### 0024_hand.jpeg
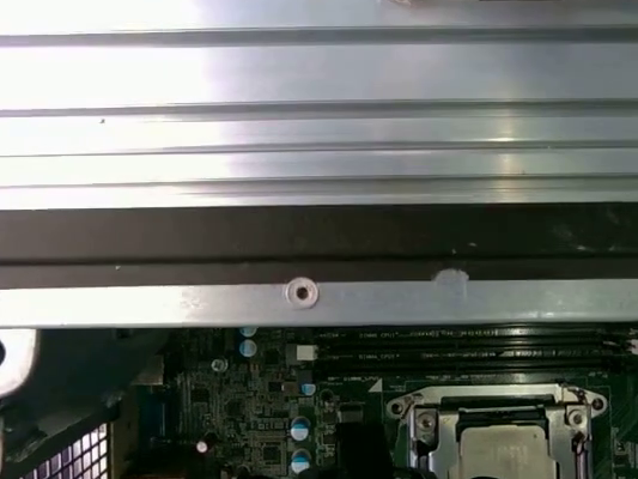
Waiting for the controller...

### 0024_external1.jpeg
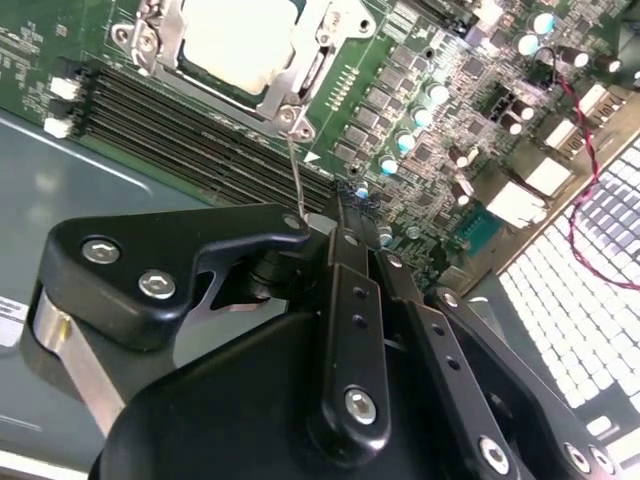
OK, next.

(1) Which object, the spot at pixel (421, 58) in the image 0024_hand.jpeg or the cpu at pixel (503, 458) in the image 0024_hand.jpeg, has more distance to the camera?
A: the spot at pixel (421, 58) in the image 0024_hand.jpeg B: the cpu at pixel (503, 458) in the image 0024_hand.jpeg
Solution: A
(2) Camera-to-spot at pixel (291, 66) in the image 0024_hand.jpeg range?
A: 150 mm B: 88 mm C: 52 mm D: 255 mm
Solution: D
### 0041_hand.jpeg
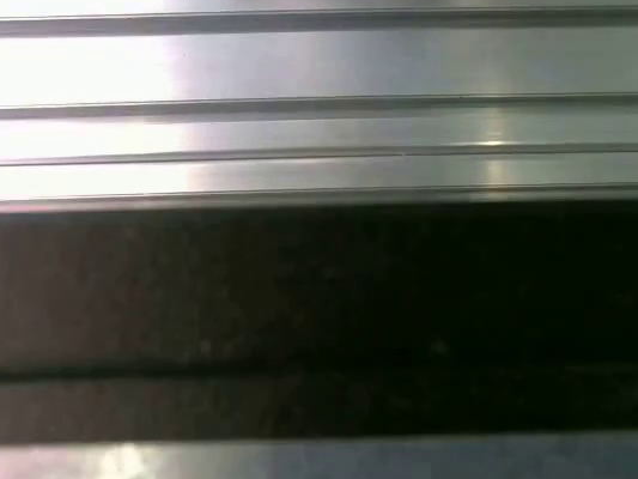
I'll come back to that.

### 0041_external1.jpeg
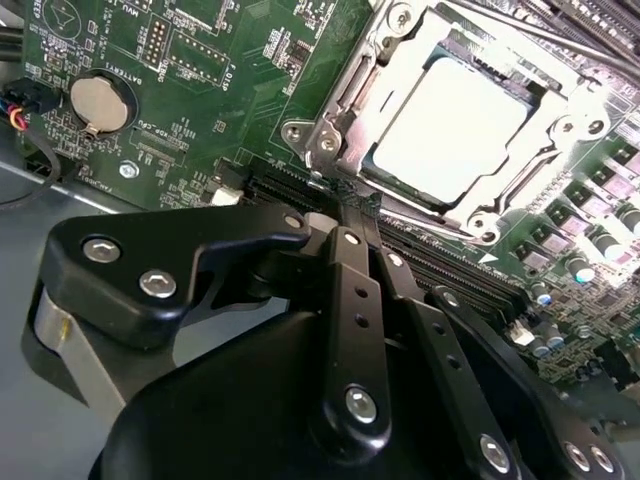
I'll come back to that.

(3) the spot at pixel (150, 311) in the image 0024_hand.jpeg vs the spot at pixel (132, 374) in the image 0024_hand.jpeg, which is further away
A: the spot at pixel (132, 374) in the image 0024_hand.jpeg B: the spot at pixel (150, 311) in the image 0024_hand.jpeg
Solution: A
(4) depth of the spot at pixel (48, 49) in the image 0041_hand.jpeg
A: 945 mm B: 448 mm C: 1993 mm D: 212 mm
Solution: D
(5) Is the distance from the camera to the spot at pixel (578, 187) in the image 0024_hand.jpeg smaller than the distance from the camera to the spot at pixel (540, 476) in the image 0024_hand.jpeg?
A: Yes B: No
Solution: B
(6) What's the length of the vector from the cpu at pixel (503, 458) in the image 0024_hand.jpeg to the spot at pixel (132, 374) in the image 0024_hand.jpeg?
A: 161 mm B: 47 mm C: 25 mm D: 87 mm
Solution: A
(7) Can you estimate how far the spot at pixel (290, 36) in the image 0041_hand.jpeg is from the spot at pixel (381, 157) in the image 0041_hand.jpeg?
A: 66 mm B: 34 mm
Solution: A
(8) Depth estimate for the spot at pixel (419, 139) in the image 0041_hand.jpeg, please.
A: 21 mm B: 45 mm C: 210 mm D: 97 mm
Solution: C
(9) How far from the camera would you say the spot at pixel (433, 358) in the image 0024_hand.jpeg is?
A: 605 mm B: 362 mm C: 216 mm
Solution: C
